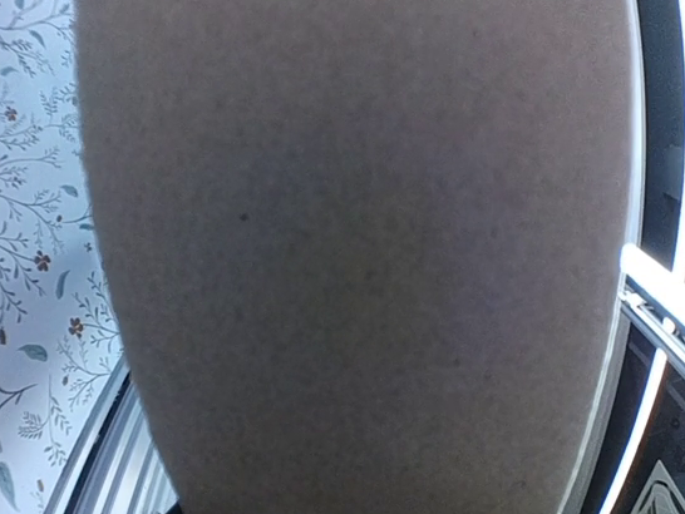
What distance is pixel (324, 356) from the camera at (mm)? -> around 48 mm
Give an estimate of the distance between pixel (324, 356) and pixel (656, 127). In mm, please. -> around 2905 mm
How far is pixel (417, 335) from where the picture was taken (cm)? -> around 4.7 cm
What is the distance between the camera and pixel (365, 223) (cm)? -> around 4.4 cm
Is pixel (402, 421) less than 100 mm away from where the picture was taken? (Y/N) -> Y
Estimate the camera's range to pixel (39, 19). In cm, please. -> around 29.5 cm
